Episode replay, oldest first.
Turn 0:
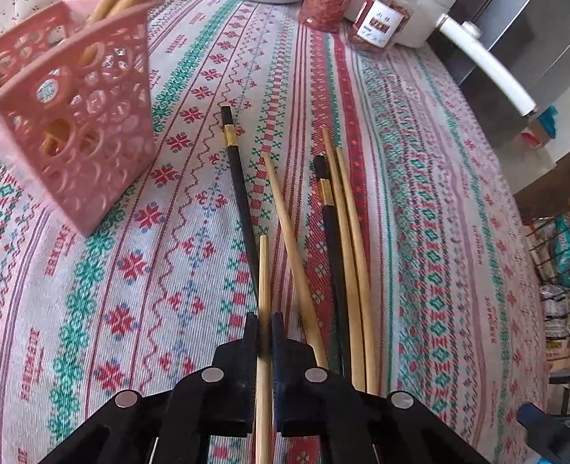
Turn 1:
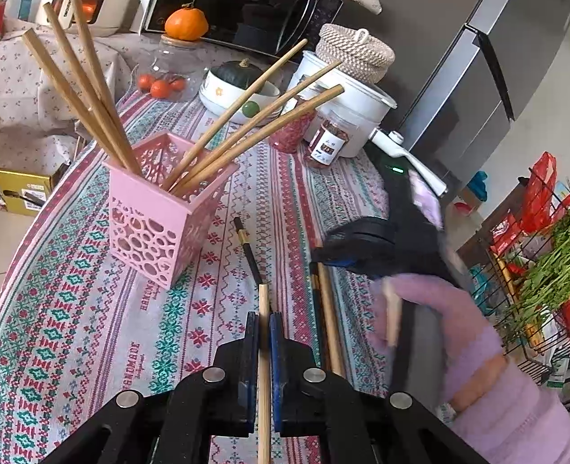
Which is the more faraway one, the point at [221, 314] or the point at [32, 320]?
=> the point at [221, 314]
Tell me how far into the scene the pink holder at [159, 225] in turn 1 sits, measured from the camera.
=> 17.9 centimeters
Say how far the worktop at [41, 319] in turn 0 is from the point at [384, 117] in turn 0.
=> 30.9 centimeters
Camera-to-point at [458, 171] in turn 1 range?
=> 102.0 centimeters
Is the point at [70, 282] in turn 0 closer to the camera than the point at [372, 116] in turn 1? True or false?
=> true
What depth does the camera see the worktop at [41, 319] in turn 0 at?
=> 9.6 centimeters
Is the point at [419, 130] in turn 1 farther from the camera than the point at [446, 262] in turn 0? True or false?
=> true
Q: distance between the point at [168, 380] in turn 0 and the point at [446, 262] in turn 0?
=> 20.3 centimeters
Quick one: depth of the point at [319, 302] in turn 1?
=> 28.7 centimeters
